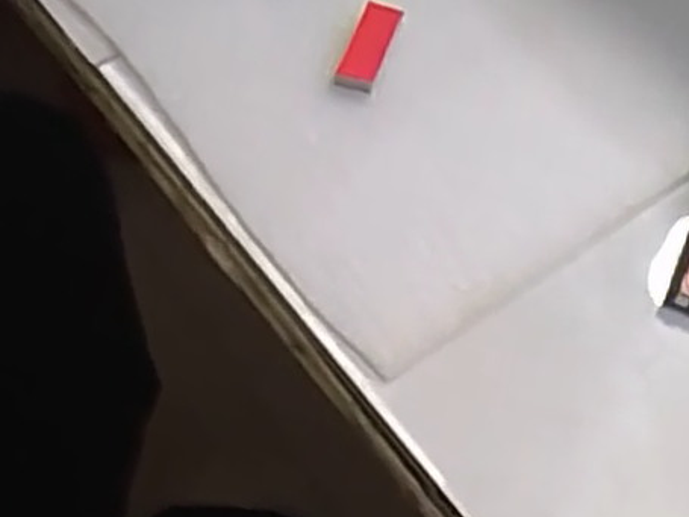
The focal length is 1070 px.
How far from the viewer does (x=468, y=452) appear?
11.35 inches

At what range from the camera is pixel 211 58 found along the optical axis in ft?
1.169

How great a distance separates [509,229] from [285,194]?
6.9 centimetres

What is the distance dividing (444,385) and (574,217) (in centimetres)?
7.1

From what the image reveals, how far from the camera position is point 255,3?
37.0 cm

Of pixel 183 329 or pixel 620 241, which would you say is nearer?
pixel 620 241

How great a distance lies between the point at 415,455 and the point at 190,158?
119mm

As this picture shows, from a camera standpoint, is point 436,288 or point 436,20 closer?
point 436,288

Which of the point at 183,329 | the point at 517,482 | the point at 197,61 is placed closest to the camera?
the point at 517,482

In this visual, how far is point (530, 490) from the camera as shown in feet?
0.926

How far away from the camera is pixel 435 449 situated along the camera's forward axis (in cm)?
28.9

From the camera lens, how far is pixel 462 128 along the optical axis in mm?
343

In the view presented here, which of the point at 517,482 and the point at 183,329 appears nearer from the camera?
the point at 517,482

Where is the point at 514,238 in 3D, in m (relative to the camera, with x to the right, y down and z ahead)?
(0.051, -0.006, 0.322)

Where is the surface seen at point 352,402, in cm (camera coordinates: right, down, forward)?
(0.2, 4.1, 30.3)

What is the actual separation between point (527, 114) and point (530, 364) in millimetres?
88

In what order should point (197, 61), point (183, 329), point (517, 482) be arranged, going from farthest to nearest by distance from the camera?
point (183, 329), point (197, 61), point (517, 482)

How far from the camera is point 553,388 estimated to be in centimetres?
29.9

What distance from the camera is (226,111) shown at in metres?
0.347

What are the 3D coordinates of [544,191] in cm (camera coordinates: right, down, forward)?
(6.2, -2.1, 33.1)

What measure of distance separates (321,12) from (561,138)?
9.2 centimetres

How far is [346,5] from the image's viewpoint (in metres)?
0.367
